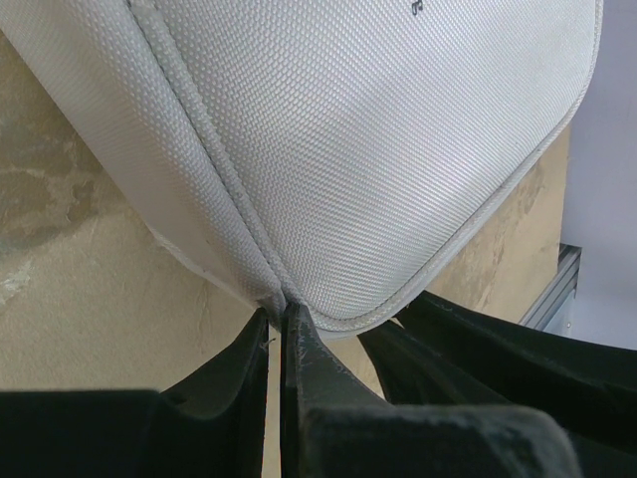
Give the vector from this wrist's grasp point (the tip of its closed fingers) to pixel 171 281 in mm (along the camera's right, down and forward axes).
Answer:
(-59, -6, 58)

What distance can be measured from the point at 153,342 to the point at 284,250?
0.115 meters

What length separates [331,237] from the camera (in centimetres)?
14.3

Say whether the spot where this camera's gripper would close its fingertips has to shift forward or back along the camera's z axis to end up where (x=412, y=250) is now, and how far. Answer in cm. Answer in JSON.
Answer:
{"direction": "forward", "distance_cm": 2.5}

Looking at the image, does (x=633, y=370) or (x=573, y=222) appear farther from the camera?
(x=573, y=222)

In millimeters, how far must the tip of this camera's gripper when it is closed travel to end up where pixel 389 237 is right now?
49

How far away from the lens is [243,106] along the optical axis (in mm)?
110

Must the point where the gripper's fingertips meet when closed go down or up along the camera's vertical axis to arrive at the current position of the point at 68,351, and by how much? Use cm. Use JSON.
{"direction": "down", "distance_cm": 2.2}

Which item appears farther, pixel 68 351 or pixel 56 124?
pixel 68 351

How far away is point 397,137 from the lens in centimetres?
14.8

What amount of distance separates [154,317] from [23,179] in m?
0.084

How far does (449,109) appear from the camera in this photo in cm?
16.2

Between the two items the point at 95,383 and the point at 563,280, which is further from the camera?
the point at 563,280

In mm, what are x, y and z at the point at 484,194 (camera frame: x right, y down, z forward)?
(75, -20, 195)

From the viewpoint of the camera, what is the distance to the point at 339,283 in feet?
0.499

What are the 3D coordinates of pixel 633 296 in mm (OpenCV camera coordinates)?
(460, 84, 632)

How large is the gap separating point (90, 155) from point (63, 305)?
63mm

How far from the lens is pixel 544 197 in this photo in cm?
52.1

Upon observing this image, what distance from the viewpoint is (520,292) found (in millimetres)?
547

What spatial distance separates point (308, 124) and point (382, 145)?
33 millimetres

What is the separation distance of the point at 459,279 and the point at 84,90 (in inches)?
14.71

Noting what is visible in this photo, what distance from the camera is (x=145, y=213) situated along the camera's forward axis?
15.6cm

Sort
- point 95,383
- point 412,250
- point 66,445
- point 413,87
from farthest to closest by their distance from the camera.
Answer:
point 95,383 > point 412,250 > point 413,87 > point 66,445

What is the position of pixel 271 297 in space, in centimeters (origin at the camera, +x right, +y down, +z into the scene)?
(-1.5, 1.8, 13.5)

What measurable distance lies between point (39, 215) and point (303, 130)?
0.366 ft

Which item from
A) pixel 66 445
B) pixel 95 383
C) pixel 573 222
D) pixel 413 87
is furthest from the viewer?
pixel 573 222

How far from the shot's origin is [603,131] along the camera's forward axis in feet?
1.804
